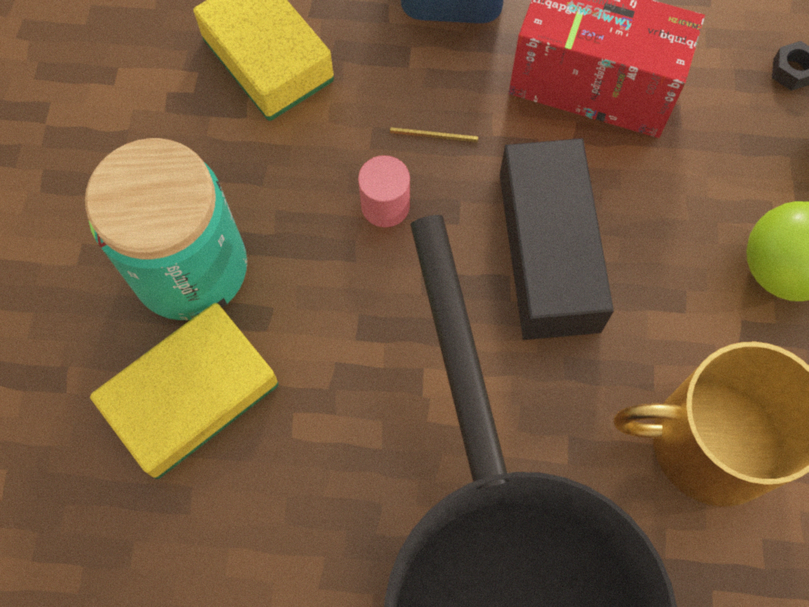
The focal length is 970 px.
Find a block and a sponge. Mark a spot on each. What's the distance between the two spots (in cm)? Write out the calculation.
Block: at (555, 239), depth ≈ 69.0 cm
Sponge: at (266, 50), depth ≈ 75.8 cm
Offset across the image ≈ 26.3 cm
Depth offset = 75.8 − 69.0 = 6.8 cm
Total distance = √(offset across the image² + depth offset²) = √(26.3² + 6.8²) = 27.2 cm
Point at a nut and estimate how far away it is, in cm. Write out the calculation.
Pixel: (788, 73)
Opposite edges: (790, 44), (790, 89)
Size in the image = 89 − 44 = 45 px
Real size ≈ 3.6 cm
Depth = focal length × real size / size in the image = 970 × 3.6 / 45 = 77.6 cm
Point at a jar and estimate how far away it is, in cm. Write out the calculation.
Pixel: (166, 227)
Opposite edges: (105, 253), (227, 204)
Size in the image = √((227 − 105)² + (253 − 204)²) = 131 px
Real size ≈ 8.4 cm
Depth = focal length × real size / size in the image = 970 × 8.4 / 131 = 62.2 cm
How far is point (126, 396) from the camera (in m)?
0.67
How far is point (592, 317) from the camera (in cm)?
68.1
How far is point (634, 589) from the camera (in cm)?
63.6
